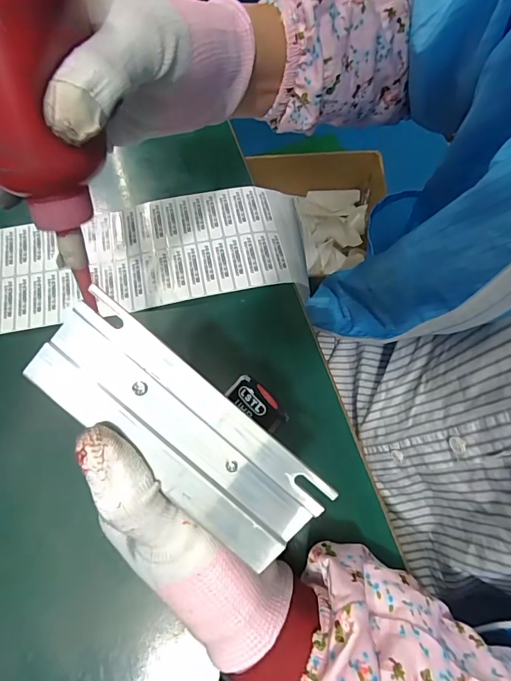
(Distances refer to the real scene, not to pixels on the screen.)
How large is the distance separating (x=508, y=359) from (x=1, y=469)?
13.10 inches

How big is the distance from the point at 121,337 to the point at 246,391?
0.060 metres

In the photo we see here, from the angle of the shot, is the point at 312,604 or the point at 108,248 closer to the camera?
the point at 312,604

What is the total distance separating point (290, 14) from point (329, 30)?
2.6 cm

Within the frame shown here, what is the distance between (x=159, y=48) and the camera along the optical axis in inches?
6.80

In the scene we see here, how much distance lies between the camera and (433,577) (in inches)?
14.34

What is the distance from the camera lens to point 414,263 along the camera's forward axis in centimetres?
30.0

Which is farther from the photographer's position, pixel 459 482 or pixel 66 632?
pixel 459 482

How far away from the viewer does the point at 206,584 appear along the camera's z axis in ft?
0.594

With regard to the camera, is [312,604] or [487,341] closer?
[312,604]

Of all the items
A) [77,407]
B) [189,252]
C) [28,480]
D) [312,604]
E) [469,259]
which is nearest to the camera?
[77,407]

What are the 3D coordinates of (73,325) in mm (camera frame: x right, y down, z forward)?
(-75, -6, 162)

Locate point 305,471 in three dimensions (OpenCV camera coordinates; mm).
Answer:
(19, 52, 170)

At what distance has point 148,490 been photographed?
163mm

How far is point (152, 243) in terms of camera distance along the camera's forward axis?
1.132 feet

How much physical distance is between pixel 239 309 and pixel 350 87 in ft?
0.555

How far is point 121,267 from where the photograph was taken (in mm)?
341

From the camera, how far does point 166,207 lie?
35.7cm

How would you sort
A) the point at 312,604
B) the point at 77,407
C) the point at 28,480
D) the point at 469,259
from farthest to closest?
1. the point at 28,480
2. the point at 469,259
3. the point at 312,604
4. the point at 77,407

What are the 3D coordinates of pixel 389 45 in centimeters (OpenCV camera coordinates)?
(8.3, -18.9, 26.9)

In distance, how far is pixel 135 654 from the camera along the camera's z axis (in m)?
0.248

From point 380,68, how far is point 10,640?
0.437 m

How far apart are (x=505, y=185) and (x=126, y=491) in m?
0.224
